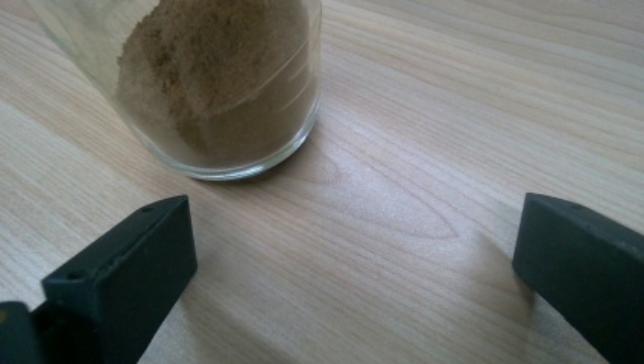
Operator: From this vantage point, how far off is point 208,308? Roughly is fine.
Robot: 10 centimeters
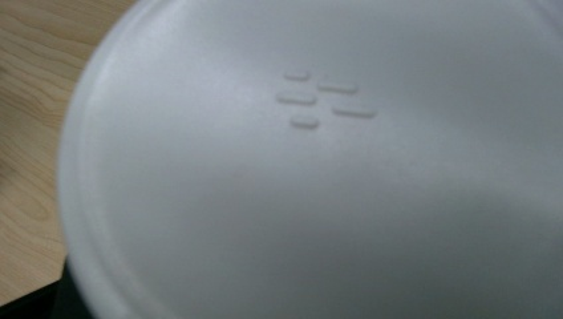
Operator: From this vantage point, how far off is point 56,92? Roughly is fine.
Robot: 16 centimeters
